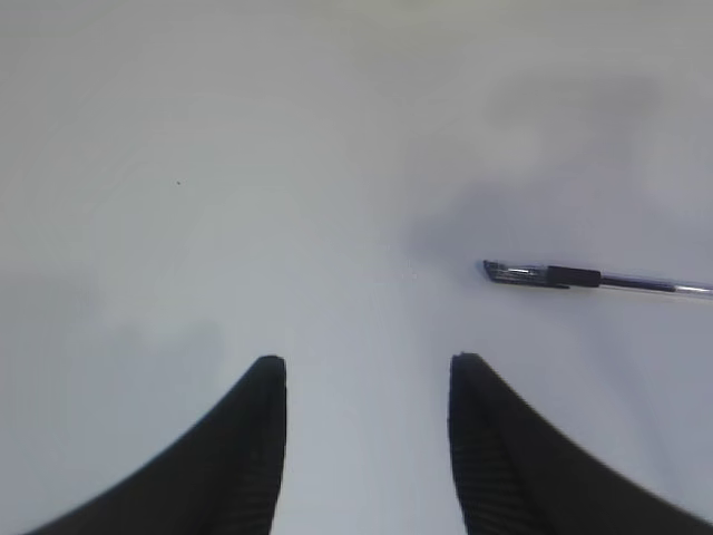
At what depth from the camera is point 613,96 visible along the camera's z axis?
372mm

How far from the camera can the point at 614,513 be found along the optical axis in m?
0.064

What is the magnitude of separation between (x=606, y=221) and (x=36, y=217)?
38.0cm

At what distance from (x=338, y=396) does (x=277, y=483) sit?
220 mm

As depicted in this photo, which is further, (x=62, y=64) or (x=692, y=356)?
(x=62, y=64)

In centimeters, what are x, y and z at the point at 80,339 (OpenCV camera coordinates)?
(-17.6, 5.8, 35.2)

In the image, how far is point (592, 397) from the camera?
31.5 centimetres

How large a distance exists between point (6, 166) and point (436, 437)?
350 millimetres

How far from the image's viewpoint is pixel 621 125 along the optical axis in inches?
14.37

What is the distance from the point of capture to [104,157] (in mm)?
392

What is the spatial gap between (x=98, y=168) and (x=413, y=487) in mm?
298

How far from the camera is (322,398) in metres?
0.328

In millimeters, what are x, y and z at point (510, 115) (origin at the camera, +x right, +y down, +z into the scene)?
(105, -91, 374)

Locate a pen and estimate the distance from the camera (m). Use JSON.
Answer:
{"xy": [591, 280], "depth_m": 0.330}

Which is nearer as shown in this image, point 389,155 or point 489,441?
point 489,441

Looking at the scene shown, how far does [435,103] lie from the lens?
0.383m

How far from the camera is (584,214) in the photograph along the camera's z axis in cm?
34.8
